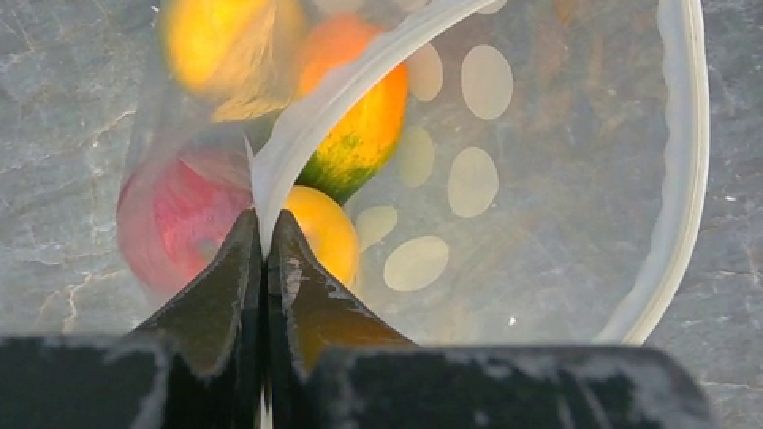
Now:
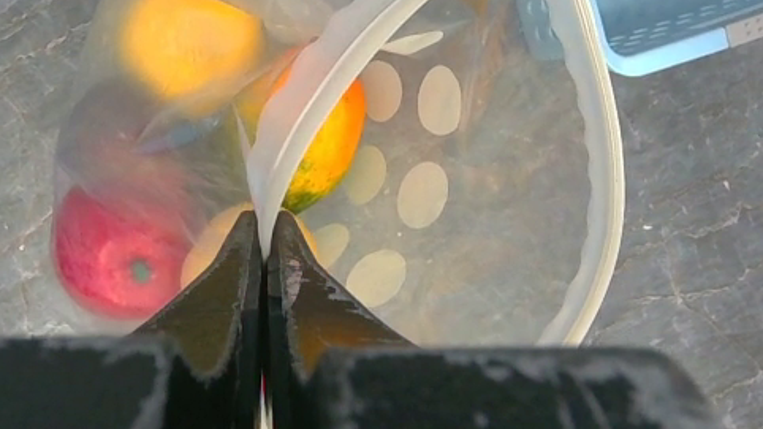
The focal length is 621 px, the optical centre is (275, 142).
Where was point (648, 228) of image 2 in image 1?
[731, 200]
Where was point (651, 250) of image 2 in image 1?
[731, 223]
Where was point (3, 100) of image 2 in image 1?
[92, 0]
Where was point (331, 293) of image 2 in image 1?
on the gripper
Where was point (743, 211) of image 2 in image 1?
out of view
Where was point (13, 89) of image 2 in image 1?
out of view
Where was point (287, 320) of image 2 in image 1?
on the gripper
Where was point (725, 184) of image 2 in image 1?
out of view
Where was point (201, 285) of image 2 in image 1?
on the gripper
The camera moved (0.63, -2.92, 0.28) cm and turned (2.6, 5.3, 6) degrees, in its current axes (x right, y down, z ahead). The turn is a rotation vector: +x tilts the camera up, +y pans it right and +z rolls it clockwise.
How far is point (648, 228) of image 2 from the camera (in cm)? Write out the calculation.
Match in image 1: (731, 200)
Lens distortion: small
Without the rotation = (731, 200) rotated by (-2.6, -5.3, -6) degrees = (654, 182)
Disparity in y = 182 − 228 = -46 px
Pixels from centre = 182 − 142 = 40 px
Depth = (focal length × move down − pixels from centre × move ahead) ÷ disparity = (621 × (-2.92) − 40 × 0.28) ÷ (-46) = (-1813.32 − 11.2) ÷ (-46) = -1824.52 ÷ (-46) = 39.7 cm
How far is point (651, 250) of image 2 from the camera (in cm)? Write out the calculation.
Match in image 1: (731, 223)
Lens distortion: small
Without the rotation = (731, 223) rotated by (-2.6, -5.3, -6) degrees = (657, 203)
Disparity in y = 203 − 250 = -47 px
Pixels from centre = 203 − 142 = 61 px
Depth = (focal length × move down − pixels from centre × move ahead) ÷ disparity = (621 × (-2.92) − 61 × 0.28) ÷ (-47) = (-1813.32 − 17.08) ÷ (-47) = -1830.4 ÷ (-47) = 38.9 cm
